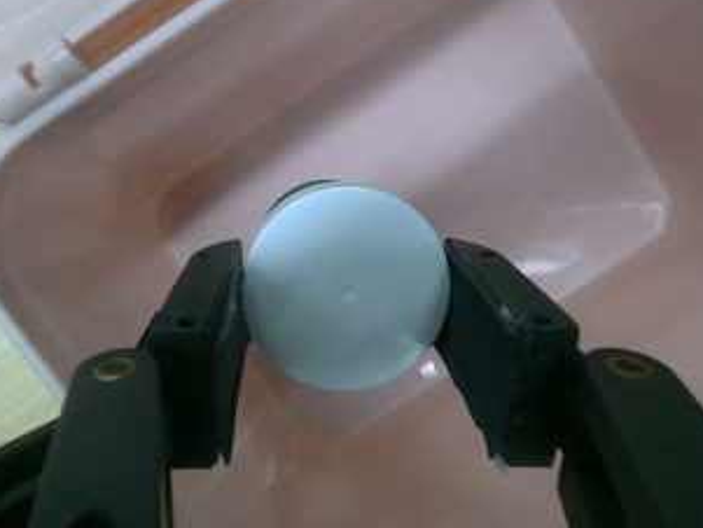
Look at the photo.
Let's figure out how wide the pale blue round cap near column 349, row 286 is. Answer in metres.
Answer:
0.039 m
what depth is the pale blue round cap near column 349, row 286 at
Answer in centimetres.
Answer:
9.4 cm
